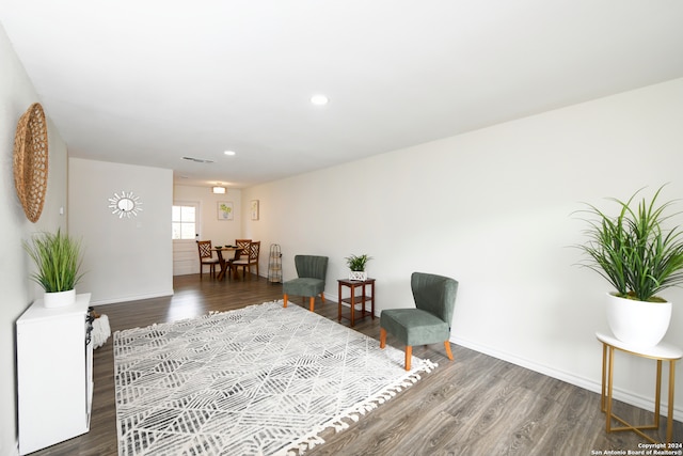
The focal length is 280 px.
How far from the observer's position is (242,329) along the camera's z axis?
12.0 feet

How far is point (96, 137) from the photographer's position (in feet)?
11.2

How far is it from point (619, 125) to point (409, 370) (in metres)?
2.75

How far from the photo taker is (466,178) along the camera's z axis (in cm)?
319

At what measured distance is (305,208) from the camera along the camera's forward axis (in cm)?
572

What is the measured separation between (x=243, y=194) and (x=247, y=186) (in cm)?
80

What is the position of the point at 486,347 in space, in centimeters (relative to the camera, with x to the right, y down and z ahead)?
(159, 131, 304)

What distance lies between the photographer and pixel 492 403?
2.21 meters

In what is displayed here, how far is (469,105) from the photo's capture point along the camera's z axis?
8.02 ft

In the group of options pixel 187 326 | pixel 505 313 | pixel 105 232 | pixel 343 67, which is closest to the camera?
pixel 343 67

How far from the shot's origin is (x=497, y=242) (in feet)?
9.61

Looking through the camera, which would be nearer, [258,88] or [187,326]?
[258,88]

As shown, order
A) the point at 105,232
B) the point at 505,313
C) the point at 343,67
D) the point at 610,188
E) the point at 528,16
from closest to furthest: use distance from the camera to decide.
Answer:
1. the point at 528,16
2. the point at 343,67
3. the point at 610,188
4. the point at 505,313
5. the point at 105,232

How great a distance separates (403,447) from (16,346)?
247 centimetres

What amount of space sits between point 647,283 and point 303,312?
12.4ft

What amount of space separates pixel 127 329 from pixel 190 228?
186 inches

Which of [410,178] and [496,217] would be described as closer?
[496,217]

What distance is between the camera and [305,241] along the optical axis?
575 cm

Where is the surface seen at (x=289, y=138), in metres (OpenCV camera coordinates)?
(-0.64, -1.10, 3.40)

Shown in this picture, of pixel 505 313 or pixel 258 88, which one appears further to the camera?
pixel 505 313

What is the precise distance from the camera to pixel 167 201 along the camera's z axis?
5.31 meters

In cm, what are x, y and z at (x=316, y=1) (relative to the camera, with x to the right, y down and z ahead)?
(-12, -107, 131)

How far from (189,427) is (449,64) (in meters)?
3.01
